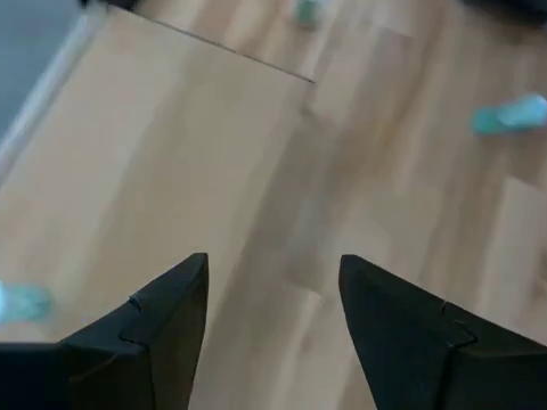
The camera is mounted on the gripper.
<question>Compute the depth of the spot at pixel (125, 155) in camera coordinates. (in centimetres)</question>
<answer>28.2 centimetres</answer>
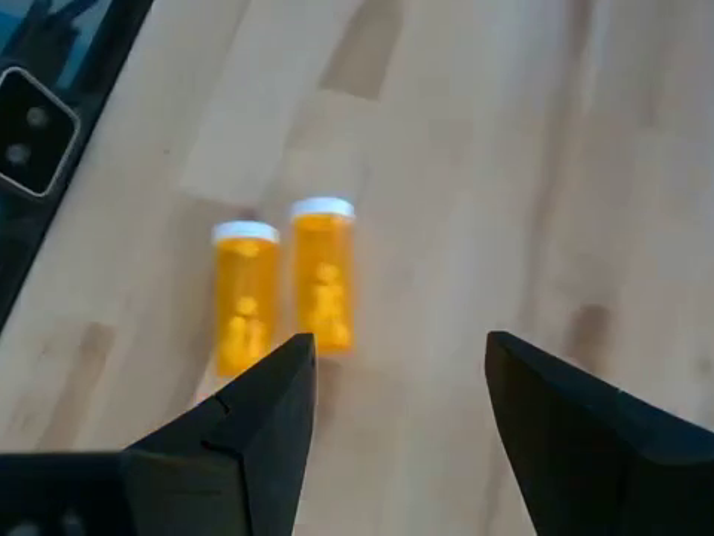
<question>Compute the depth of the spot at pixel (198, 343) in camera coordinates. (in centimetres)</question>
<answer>21.0 centimetres</answer>
